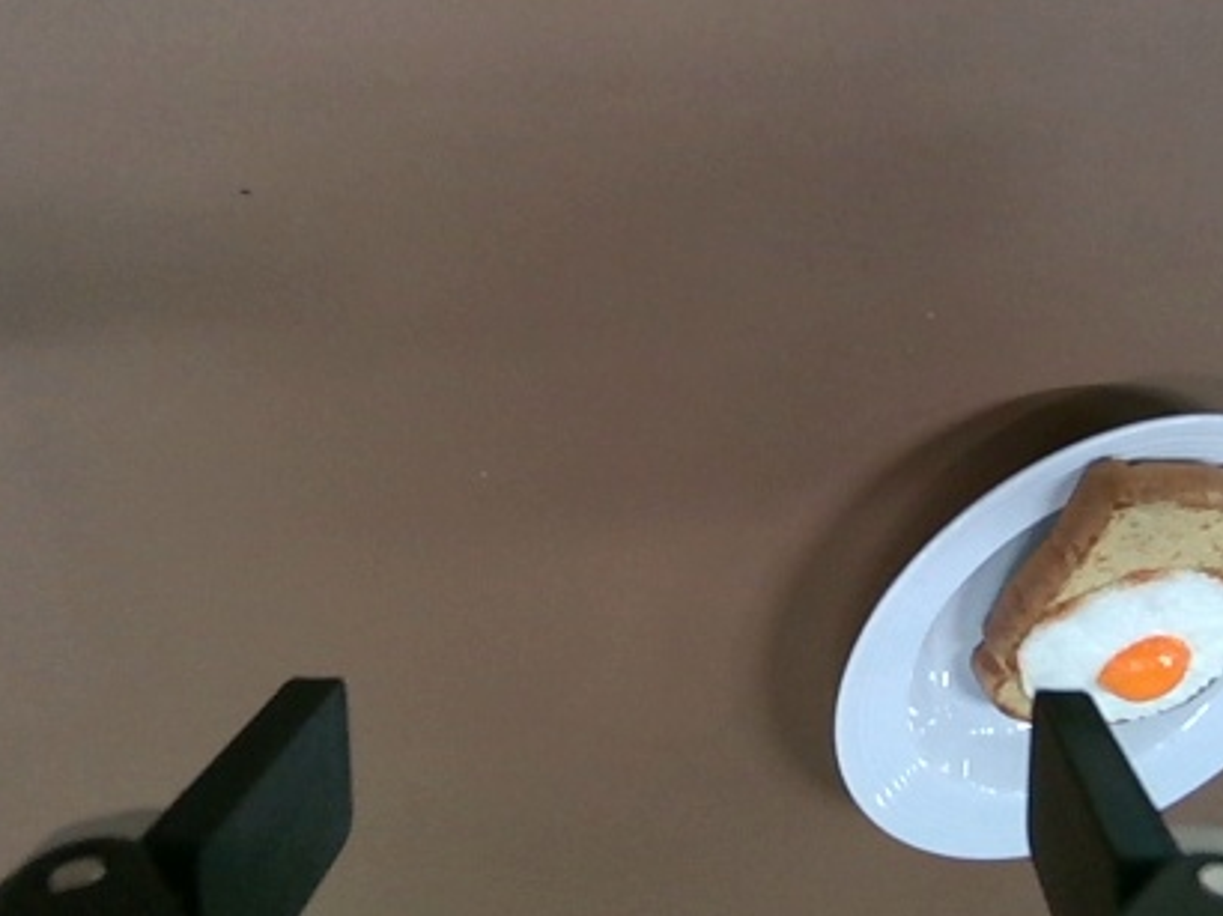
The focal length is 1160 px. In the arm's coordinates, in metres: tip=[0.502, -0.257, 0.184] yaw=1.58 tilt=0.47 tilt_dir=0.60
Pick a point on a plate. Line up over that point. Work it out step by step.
Plate: at (929, 756)
Where the gripper would land: (538, 238)
Offset right in the picture ≈ 0.123 m
Offset up in the picture ≈ -0.228 m
Picture right, in the arm's axes = (cos(yaw), sin(yaw)) = (cos(1.58), sin(1.58)) = (-0.009, 1.000)
Picture up, in the arm's axes = (-sin(yaw), cos(yaw)) = (-1.000, -0.009)
Move = offset right × picture right + offset up × picture up = 0.123 × (-0.009, 1.000) + (-0.228) × (-1.000, -0.009) = (0.227, 0.125) m
Goal = tip + move = (0.502, -0.257) + (0.227, 0.125) = (0.729, -0.132) m
Distance to move = √(0.227² + 0.125²) = 0.259 m
Lined up to begin with (within 0.02 m)? 0.259 ≥ 0.02, so no
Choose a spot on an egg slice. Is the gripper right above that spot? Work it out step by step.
Egg slice: at (1143, 642)
Where the gripper would land: (538, 238)
Offset right in the picture ≈ 0.195 m
Offset up in the picture ≈ -0.171 m
Picture right, in the arm's axes = (cos(yaw), sin(yaw)) = (cos(1.58), sin(1.58)) = (-0.009, 1.000)
Picture up, in the arm's axes = (-sin(yaw), cos(yaw)) = (-1.000, -0.009)
Move = offset right × picture right + offset up × picture up = 0.195 × (-0.009, 1.000) + (-0.171) × (-1.000, -0.009) = (0.169, 0.197) m
Goal = tip + move = (0.502, -0.257) + (0.169, 0.197) = (0.671, -0.060) m
Distance to move = √(0.169² + 0.197²) = 0.260 m
Lined up (within 0.02 m)? 0.260 ≥ 0.02, so no
